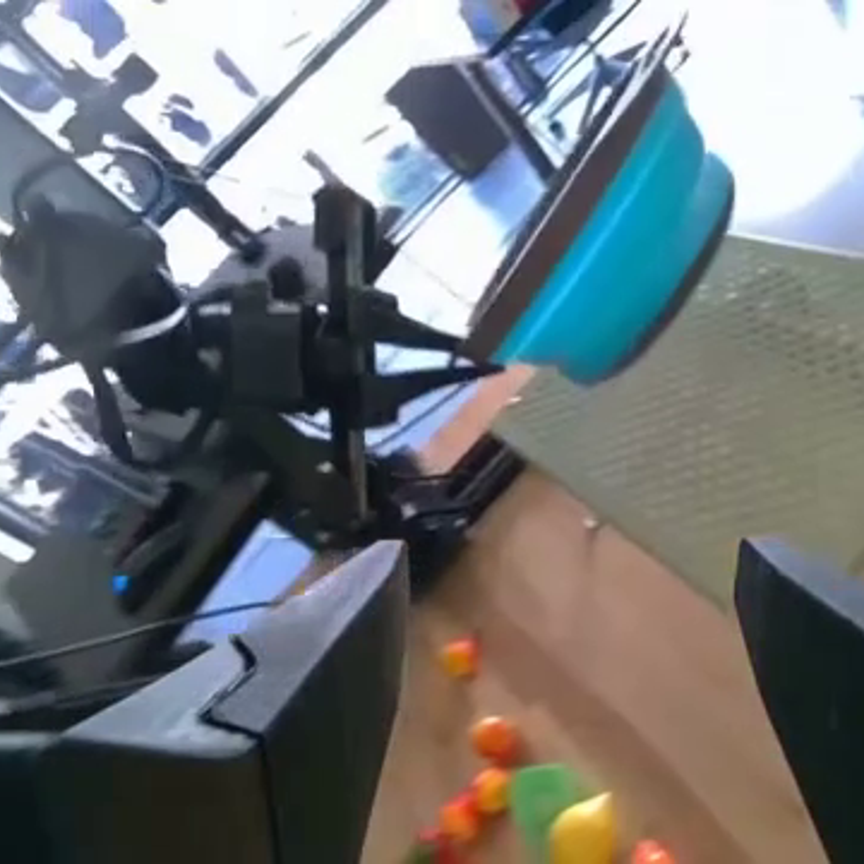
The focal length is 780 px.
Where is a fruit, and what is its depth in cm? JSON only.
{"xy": [584, 829], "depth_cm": 49.1}
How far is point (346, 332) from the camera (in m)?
0.413
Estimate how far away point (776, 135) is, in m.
2.560
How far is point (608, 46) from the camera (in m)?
3.499
